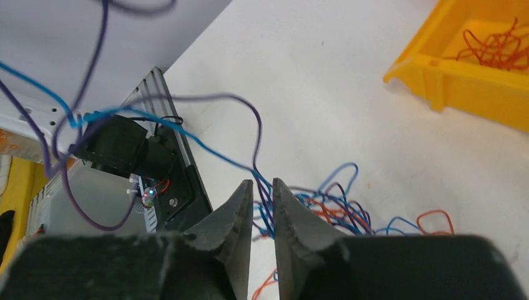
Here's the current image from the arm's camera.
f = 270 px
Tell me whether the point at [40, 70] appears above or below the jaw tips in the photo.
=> The point at [40, 70] appears above the jaw tips in the photo.
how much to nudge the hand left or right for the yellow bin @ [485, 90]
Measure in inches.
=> 6.5 in right or so.
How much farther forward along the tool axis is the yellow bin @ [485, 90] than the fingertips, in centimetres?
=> About 8.1 cm, forward only.
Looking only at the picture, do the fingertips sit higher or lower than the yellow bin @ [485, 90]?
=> In the picture, the fingertips appear lower than the yellow bin @ [485, 90].
